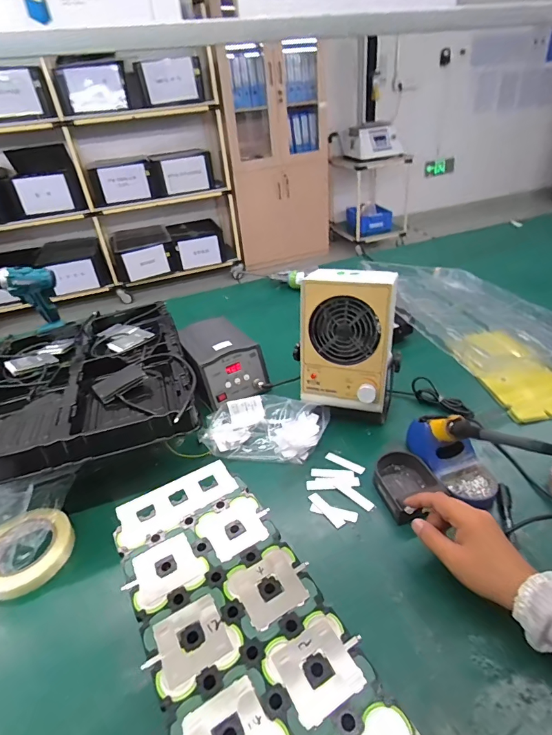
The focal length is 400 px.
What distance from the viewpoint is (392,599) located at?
0.454 meters

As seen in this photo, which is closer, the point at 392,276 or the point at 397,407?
the point at 392,276

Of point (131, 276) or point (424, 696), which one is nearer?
point (424, 696)

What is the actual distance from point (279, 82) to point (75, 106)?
1170mm

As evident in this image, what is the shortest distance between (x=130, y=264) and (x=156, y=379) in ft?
7.126

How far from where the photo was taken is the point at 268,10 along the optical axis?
0.451m

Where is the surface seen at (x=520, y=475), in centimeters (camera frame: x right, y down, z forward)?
(35.8, 15.8, 58.6)

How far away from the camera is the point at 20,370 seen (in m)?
0.743

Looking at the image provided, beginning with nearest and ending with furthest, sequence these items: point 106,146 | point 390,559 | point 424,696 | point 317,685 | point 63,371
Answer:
point 317,685 → point 424,696 → point 390,559 → point 63,371 → point 106,146

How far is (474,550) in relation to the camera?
416mm

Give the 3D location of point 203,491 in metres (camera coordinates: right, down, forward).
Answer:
(-0.078, 0.134, 0.431)

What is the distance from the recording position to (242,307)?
46.10 inches

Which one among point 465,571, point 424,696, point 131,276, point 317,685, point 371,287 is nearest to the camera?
point 317,685

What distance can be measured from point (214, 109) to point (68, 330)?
6.577 ft

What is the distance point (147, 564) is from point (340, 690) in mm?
190

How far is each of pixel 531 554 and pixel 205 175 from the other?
8.429 feet

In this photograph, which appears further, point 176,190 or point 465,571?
point 176,190

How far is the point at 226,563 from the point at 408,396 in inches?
19.67

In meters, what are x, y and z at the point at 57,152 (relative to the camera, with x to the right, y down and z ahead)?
(-1.265, -1.247, 2.314)

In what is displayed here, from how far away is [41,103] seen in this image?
6.960 feet

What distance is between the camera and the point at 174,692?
11.11 inches

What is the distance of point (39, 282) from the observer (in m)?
0.956

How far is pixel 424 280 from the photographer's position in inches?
40.10
